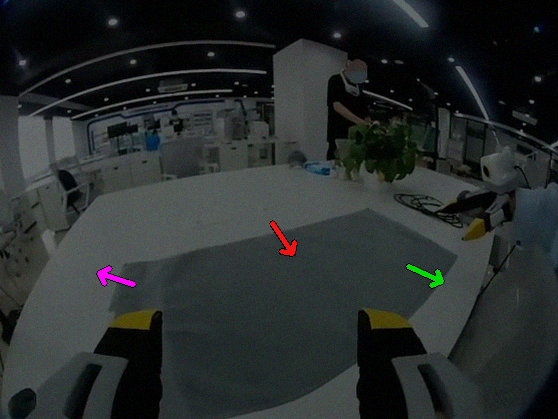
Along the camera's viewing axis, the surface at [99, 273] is 321 millimetres out.
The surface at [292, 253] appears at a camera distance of 432 millimetres.
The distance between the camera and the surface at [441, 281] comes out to 323 millimetres.
